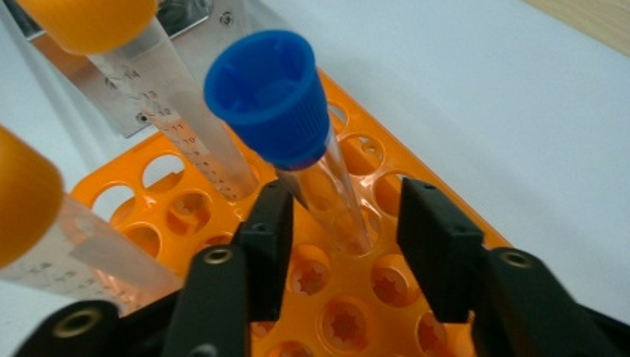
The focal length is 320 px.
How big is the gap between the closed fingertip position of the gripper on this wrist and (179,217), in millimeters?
64

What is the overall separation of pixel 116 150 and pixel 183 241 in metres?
0.114

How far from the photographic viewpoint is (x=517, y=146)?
0.183 meters

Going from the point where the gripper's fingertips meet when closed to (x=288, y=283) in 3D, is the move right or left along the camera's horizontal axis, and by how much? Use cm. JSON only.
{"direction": "left", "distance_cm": 1.8}

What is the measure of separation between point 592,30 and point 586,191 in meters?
0.161

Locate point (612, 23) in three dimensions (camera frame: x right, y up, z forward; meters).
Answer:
(0.233, 0.122, 0.251)

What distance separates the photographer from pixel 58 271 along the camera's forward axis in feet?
0.181

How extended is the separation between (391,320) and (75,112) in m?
0.230

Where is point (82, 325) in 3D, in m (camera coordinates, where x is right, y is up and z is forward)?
(-0.037, -0.023, 0.051)

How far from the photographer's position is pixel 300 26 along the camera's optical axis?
23.5 centimetres

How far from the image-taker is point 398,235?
0.094 metres

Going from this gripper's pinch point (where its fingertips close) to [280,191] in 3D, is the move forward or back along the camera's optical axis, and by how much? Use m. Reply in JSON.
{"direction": "back", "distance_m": 0.027}

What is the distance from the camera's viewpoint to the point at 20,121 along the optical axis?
0.689 feet

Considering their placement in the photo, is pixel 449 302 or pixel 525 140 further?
pixel 525 140

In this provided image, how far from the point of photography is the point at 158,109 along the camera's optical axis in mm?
78

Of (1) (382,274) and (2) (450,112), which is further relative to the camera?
(2) (450,112)

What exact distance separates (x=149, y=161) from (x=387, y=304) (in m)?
0.109

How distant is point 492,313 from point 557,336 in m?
0.015

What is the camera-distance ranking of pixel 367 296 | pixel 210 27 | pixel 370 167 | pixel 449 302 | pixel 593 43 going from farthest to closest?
pixel 593 43, pixel 210 27, pixel 370 167, pixel 367 296, pixel 449 302

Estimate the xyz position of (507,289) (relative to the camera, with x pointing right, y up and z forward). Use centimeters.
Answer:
(3.3, -1.9, 5.4)

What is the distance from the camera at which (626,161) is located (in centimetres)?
17.6

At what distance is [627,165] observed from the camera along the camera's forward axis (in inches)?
6.87

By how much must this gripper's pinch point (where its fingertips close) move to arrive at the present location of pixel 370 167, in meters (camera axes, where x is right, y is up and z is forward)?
(0.014, 0.013, 0.017)

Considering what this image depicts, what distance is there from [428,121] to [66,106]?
9.30 inches

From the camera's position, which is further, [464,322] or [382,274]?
[382,274]

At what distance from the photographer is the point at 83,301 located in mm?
55

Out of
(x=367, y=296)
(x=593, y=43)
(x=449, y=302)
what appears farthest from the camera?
(x=593, y=43)
